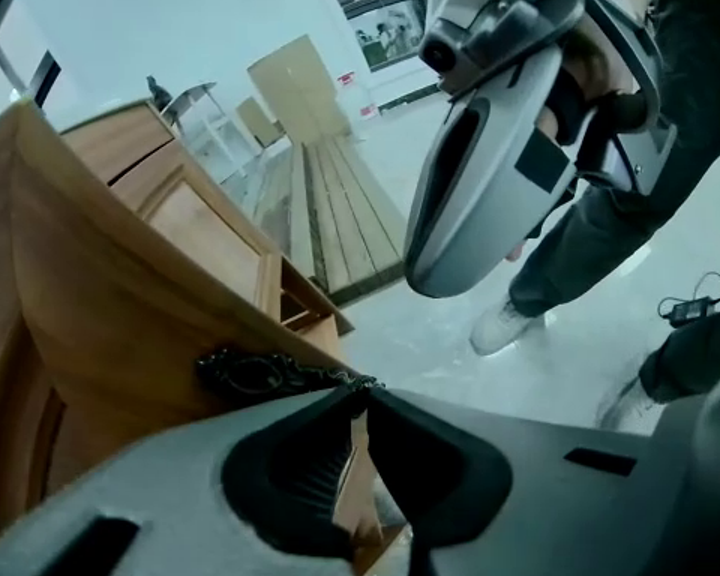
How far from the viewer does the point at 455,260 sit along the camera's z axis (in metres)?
0.08

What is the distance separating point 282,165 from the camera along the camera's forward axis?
4.857ft

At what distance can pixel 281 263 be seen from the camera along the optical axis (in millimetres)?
450

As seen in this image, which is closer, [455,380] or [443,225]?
[443,225]

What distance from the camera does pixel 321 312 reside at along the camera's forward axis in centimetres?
61.7

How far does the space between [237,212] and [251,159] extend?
1944mm

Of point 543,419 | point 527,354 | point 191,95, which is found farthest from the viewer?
point 191,95

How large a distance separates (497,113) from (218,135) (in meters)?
1.87

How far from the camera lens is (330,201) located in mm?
1058

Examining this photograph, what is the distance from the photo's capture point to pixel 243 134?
160.8 cm

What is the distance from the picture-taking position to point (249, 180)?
55.14 inches

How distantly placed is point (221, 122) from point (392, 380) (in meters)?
2.02

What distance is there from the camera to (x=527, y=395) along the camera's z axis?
43.5 centimetres

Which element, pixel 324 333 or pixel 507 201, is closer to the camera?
pixel 507 201

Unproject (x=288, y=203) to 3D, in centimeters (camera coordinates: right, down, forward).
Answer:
(-34.9, -41.4, 103.4)

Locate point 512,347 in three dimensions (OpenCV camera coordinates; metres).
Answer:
(0.385, 0.153, 0.506)

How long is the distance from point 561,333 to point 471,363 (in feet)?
0.82
